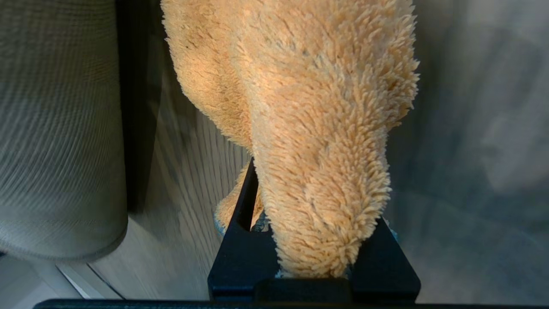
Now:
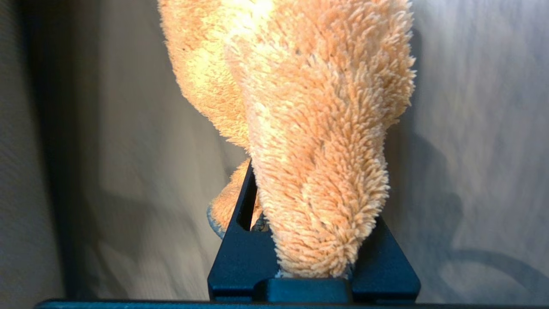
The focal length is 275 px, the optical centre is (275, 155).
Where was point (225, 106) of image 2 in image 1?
moved
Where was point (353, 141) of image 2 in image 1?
moved
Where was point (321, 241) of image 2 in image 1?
moved
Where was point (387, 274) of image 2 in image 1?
on the gripper
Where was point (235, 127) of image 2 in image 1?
moved
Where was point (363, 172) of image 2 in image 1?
moved
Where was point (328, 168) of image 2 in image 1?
moved
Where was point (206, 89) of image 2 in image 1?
moved
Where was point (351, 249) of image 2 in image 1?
on the gripper
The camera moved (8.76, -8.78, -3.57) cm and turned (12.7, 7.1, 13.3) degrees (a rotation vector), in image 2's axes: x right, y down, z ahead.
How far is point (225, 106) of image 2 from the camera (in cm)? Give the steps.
Same point in image 1: it moved, so can't triangulate
Depth by eye ≈ 9.4 cm
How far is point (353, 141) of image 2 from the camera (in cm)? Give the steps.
Same point in image 1: it moved, so can't triangulate
Depth by eye ≈ 6.5 cm
